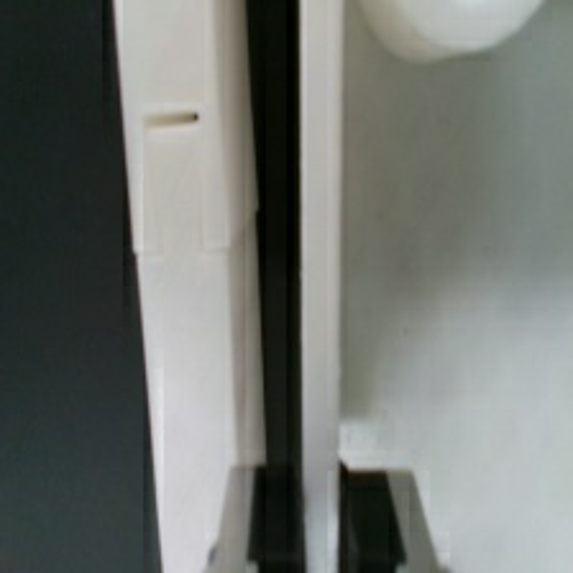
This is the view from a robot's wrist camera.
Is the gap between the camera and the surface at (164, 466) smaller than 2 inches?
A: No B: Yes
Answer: A
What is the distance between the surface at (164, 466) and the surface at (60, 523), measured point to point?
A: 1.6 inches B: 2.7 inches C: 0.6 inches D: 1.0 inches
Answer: B
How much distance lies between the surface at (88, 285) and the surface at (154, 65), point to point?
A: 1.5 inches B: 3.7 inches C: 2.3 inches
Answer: C
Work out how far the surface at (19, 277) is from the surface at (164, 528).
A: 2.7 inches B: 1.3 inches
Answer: A
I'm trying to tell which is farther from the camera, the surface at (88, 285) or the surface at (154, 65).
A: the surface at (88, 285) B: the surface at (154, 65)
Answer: A
